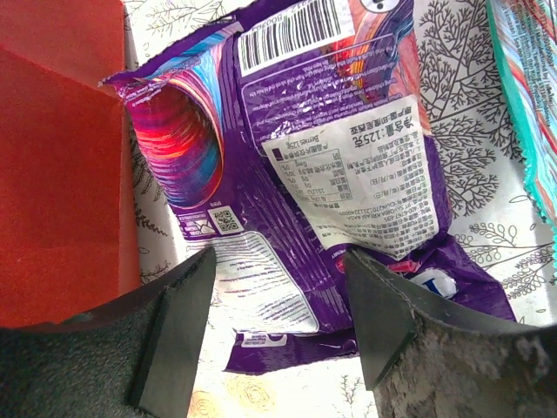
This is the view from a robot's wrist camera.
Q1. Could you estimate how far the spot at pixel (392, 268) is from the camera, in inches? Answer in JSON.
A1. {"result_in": 5}

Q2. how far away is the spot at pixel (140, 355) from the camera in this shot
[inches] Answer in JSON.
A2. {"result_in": 3}

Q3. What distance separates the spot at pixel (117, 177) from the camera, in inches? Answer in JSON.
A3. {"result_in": 6}

